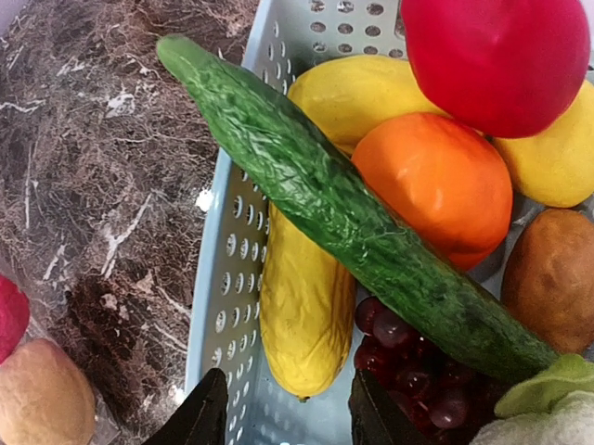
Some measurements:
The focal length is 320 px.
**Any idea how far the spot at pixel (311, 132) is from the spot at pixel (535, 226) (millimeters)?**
132

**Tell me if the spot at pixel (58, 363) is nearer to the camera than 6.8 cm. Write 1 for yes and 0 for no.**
0

